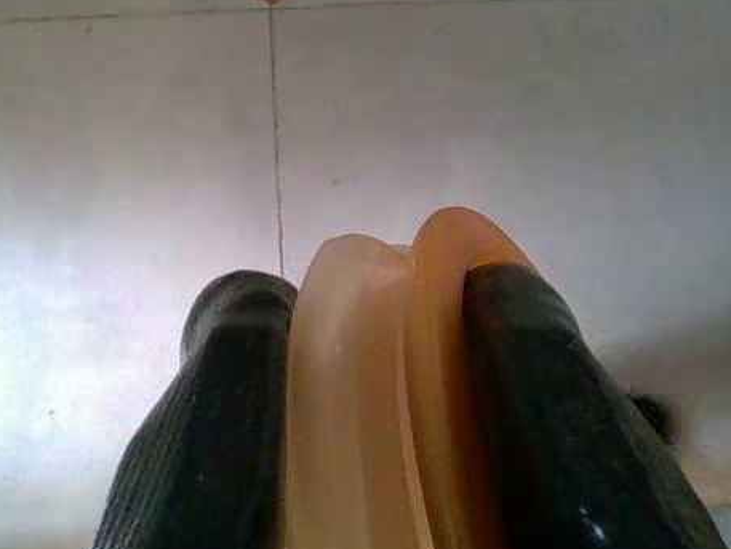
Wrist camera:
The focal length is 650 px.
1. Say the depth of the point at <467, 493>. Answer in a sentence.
From the lens, the point at <467, 493> is about 6.6 cm away.
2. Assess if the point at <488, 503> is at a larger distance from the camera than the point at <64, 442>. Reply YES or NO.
NO.
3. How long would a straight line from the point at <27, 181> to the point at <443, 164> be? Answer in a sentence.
The segment joining the point at <27, 181> and the point at <443, 164> has a length of 41.1 cm.
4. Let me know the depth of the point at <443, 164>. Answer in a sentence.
Looking through the camera, the point at <443, 164> is about 65.0 cm away.
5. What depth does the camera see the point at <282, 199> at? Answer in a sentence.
The image puts the point at <282, 199> at a depth of 64.1 cm.
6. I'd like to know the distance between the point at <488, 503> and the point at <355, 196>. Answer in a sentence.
The vector from the point at <488, 503> to the point at <355, 196> has a length of 58.9 cm.
